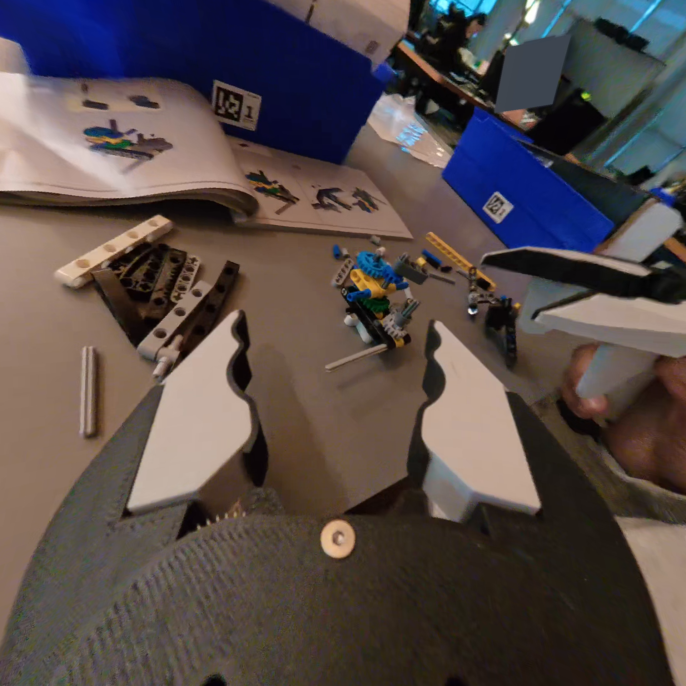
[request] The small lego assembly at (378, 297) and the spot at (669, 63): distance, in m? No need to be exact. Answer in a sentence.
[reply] The distance separating the small lego assembly at (378, 297) and the spot at (669, 63) is roughly 7.50m.
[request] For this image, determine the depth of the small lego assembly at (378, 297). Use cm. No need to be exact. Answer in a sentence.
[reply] The small lego assembly at (378, 297) sits 19cm from the camera.
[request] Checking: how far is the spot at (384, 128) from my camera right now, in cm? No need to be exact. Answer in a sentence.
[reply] In this image, the depth of the spot at (384, 128) is roughly 53cm.
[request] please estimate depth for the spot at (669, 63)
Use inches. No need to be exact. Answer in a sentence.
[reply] The spot at (669, 63) sits 167in from the camera.
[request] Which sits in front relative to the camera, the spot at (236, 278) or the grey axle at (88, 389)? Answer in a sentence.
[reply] Comparing the spot at (236, 278) with the grey axle at (88, 389), the nearer to the camera is the grey axle at (88, 389).
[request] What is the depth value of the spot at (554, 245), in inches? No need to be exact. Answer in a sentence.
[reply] The range from the camera to the spot at (554, 245) is 16in.
